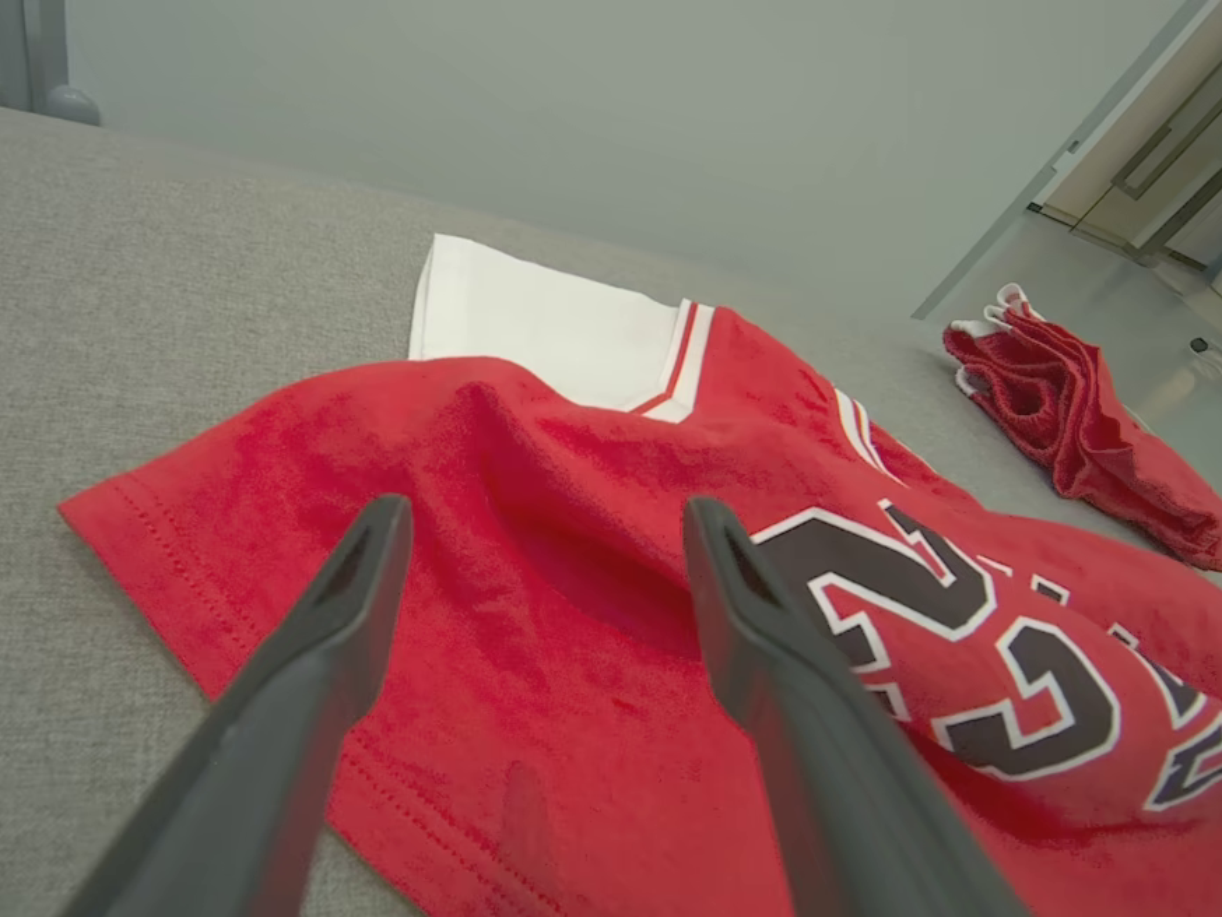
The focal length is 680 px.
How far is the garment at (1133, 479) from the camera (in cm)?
39.3
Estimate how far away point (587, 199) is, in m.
0.675
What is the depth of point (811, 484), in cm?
17.6
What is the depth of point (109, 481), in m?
0.165
